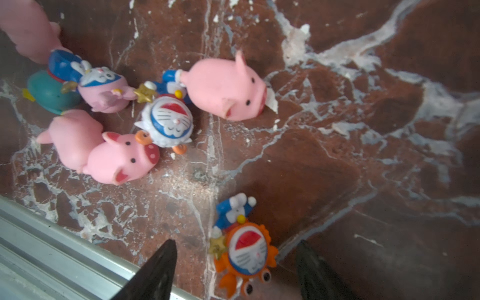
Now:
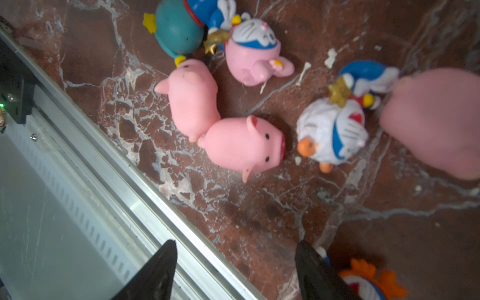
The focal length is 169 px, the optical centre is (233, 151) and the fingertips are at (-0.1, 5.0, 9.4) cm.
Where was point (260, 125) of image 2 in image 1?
[121, 137]
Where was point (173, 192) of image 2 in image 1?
[94, 232]
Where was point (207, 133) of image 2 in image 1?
[88, 161]
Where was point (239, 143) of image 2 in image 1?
[109, 156]
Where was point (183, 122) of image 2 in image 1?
[68, 160]
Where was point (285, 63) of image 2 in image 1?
[126, 89]
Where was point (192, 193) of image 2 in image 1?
[109, 224]
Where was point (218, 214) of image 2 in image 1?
[135, 233]
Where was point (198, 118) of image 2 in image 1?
[77, 152]
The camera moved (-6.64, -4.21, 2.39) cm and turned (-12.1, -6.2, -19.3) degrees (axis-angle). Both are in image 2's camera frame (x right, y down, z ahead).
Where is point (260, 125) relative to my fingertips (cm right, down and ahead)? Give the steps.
In image 1: (121, 137)
Lens distortion: small
Corrected for the turn = (121, 137) rotated by (12.1, 6.2, 19.3) degrees = (156, 69)
Parallax in x = 156 - 260 = -104 px
Pixels from centre = 156 - 233 = -77 px
Depth = (focal length * move right - pixels from centre * move ahead) / parallax = (169 * (-6.64) - (-77) * 2.39) / (-104) = (-1122.16 - (-184.03)) / (-104) = -938.13 / (-104) = 9.0 cm
Right of the camera = (x - centre x) * depth / focal length = (260 - 233) * 9.0 / 169 = 1.4 cm
Down from the camera = (y - centre y) * depth / focal length = (125 - 151) * 9.0 / 169 = -1.4 cm
From the fingertips = (right, down, depth) - fingertips = (1.4, -1.4, 9.0) - (-0.1, 5.0, 9.4) = (1.5, -6.4, -0.4) cm
Would the fingertips close on that exact spot? no
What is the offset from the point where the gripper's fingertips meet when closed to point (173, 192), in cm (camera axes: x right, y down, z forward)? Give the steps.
In image 1: (94, 232)
Lens distortion: small
Corrected for the turn = (94, 232) rotated by (12.1, 6.2, 19.3) degrees = (117, 147)
Parallax in x = 117 - 173 = -56 px
Pixels from centre = 117 - 233 = -116 px
Depth = (focal length * move right - pixels from centre * move ahead) / parallax = (169 * (-6.64) - (-116) * 2.39) / (-56) = (-1122.16 - (-277.24)) / (-56) = -844.92 / (-56) = 15.1 cm
Right of the camera: about -5.4 cm
Down from the camera: about 3.5 cm
From the fingertips = (right, down, depth) - fingertips = (-5.4, 3.5, 15.1) - (-0.1, 5.0, 9.4) = (-5.3, -1.5, 5.7) cm
Would the fingertips close on that exact spot? no
